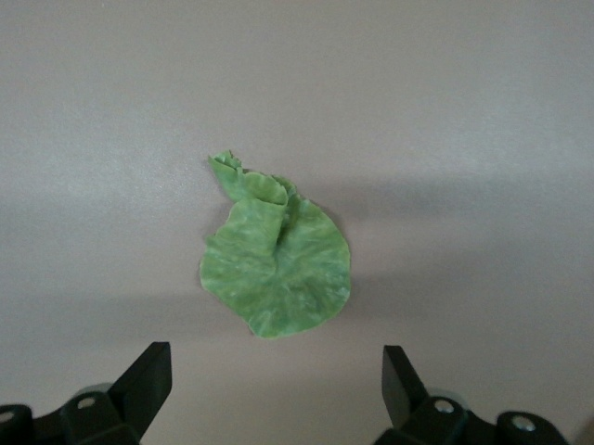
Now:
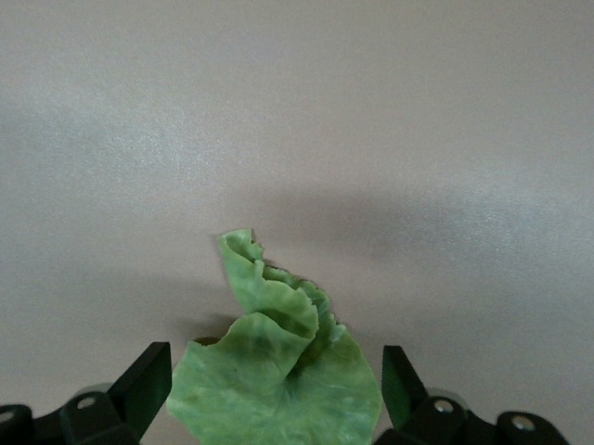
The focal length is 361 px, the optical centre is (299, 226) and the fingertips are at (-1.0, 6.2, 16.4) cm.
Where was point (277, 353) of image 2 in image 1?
[265, 222]
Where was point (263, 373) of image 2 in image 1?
[259, 239]
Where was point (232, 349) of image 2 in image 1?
[235, 228]
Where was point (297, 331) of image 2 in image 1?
[274, 203]
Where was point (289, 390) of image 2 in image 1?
[281, 253]
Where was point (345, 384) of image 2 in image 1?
[318, 237]
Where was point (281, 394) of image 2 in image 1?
[277, 256]
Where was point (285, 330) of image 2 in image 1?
[266, 203]
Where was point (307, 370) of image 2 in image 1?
[290, 234]
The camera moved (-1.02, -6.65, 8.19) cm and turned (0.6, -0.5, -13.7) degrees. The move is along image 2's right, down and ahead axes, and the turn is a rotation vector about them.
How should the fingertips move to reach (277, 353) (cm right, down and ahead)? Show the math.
Same point in image 1: (265, 222)
Lens distortion: small
Without the rotation = (265, 222) rotated by (-0.6, 0.5, 13.7) degrees = (270, 218)
Shift in y = 218 − 353 = -135 px
Pixels from centre = 218 − 226 = -8 px
Depth = (focal length × move down − pixels from centre × move ahead) / shift = (361 × (-6.65) − (-8) × 8.19) / (-135) = (-2400.65 − (-65.52)) / (-135) = -2335.13 / (-135) = 17.3 cm
Right of the camera = (x − centre x) × depth / focal length = (277 − 299) × 17.3 / 361 = -1.1 cm
Down from the camera = (y − centre y) × depth / focal length = (353 − 226) × 17.3 / 361 = 6.1 cm
From the fingertips = (right, down, depth) − fingertips = (-1.1, 6.1, 17.3) − (-1.0, 6.2, 16.4) = (-0.1, -0.1, 0.9) cm
Is that point where the fingertips would close? maybe
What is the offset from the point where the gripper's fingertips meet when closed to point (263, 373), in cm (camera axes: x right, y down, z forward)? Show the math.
Same point in image 1: (259, 239)
Lens distortion: small
Without the rotation = (259, 239) rotated by (-0.6, 0.5, 13.7) degrees = (260, 233)
Shift in y = 233 − 373 = -140 px
Pixels from centre = 233 − 226 = 7 px
Depth = (focal length × move down − pixels from centre × move ahead) / shift = (361 × (-6.65) − 7 × 8.19) / (-140) = (-2400.65 − 57.33) / (-140) = -2457.98 / (-140) = 17.6 cm
Right of the camera = (x − centre x) × depth / focal length = (263 − 299) × 17.6 / 361 = -1.8 cm
Down from the camera = (y − centre y) × depth / focal length = (373 − 226) × 17.6 / 361 = 7.2 cm
From the fingertips = (right, down, depth) − fingertips = (-1.8, 7.2, 17.6) − (-1.0, 6.2, 16.4) = (-0.8, 1.0, 1.2) cm
Is that point where the fingertips would close? maybe
